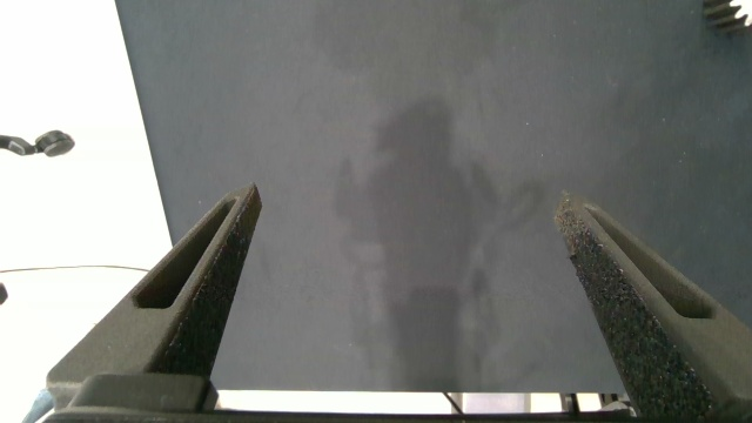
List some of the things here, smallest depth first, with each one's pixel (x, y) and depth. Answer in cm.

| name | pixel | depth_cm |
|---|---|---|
| black plastic part | [159, 393] | 5.8 |
| black plastic part | [676, 351] | 7.1 |
| black plastic part | [173, 321] | 7.2 |

